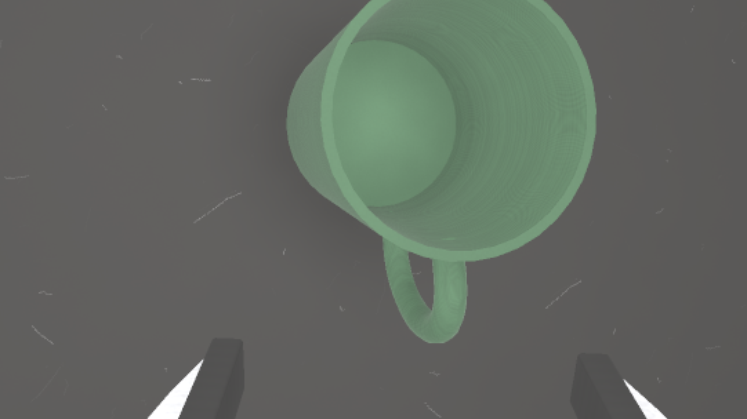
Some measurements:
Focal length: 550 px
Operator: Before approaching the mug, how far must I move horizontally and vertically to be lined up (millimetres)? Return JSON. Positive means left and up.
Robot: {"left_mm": -27, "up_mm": 8}
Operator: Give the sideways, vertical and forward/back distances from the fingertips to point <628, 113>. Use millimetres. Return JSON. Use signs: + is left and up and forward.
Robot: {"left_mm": -122, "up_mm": 8, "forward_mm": 179}
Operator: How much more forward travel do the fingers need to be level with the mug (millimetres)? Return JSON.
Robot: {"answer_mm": 150}
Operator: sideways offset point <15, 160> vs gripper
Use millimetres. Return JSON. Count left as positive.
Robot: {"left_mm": 149}
